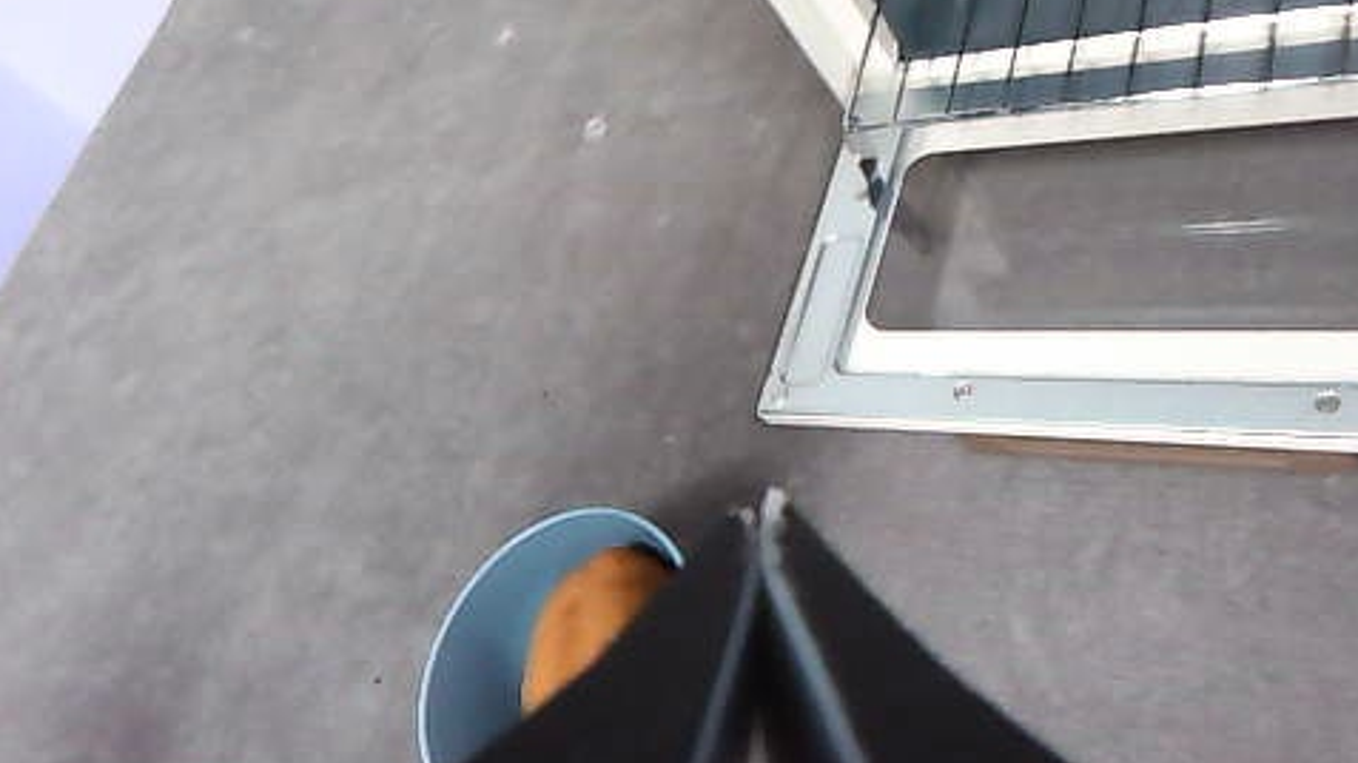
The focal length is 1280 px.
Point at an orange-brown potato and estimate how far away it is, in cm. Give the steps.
Position in the image: (613, 587)
Edge pixels: (521, 682), (643, 551)
Apparent size = √((643 - 521)² + (682 - 551)²) = 179 px
Actual size ≈ 6.6 cm
Distance = focal length · actual size / apparent size = 1280 · 6.6 / 179 = 47.2 cm
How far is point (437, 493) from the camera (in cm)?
61.3
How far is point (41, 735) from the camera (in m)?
0.654
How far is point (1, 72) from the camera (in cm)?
134.3
